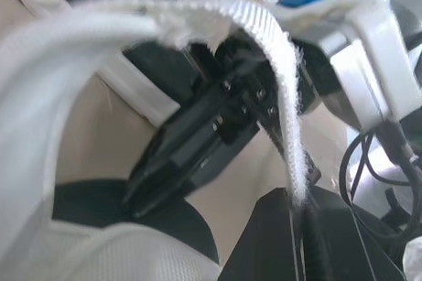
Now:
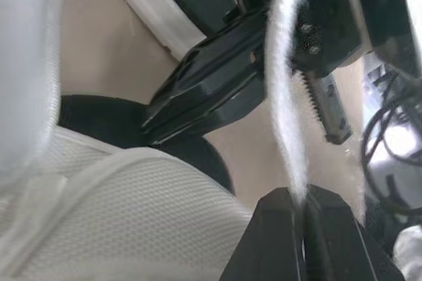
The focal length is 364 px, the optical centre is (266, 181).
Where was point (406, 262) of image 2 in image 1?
[416, 274]
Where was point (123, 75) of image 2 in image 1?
[104, 149]
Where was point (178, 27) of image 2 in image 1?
[151, 97]
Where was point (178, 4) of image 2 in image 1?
[149, 77]
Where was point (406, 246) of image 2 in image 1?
[414, 258]
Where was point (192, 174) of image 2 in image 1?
[161, 252]
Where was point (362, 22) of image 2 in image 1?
[308, 86]
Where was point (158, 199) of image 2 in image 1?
out of view
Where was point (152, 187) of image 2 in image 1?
[124, 271]
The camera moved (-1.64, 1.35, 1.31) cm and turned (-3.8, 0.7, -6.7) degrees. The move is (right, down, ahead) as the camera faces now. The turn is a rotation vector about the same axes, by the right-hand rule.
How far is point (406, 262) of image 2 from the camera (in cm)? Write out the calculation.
In image 1: (416, 274)
Lens distortion: small
With the camera's turn undone = (416, 274) rotated by (3.8, -0.7, 6.7) degrees = (398, 265)
Disparity in x = 398 − 406 = -8 px, too small to triangulate
Estimated depth ≈ 91.2 cm
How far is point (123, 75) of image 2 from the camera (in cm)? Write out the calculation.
In image 1: (104, 149)
Lens distortion: small
With the camera's turn undone = (104, 149) rotated by (3.8, -0.7, 6.7) degrees = (103, 105)
Disparity in y = 105 − 75 = 30 px
Pixels from centre = 105 − 181 = -76 px
Depth = (focal length × move down − pixels from centre × move ahead) / disparity = (364 × 1.35 − (-76) × 1.31) / 30 = (491.4 − (-99.56)) / 30 = 590.96 / 30 = 19.7 cm
